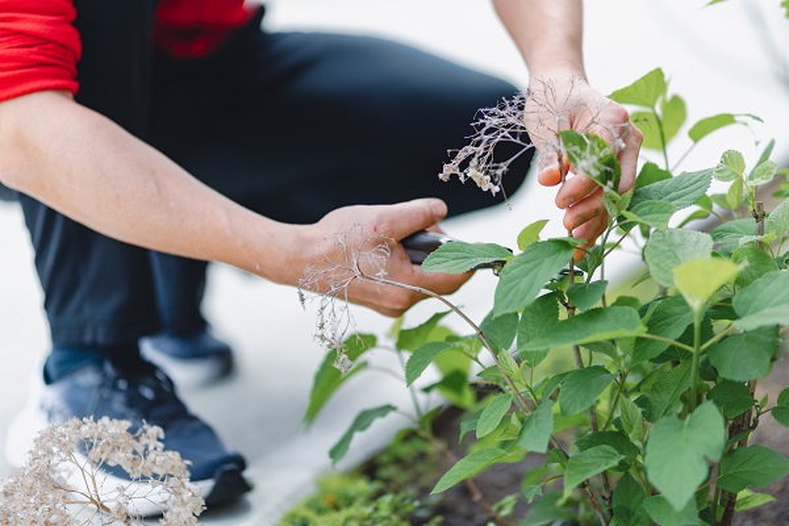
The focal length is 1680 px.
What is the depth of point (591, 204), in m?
1.421
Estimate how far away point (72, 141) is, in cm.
161.5
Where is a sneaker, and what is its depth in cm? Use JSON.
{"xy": [188, 357], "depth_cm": 237.5}
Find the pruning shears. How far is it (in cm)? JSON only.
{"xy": [437, 239], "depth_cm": 156.9}
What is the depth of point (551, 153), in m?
1.320
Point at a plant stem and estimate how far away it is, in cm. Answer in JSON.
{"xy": [467, 321], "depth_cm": 149.6}
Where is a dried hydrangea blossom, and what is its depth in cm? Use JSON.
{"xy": [529, 132], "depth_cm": 135.9}
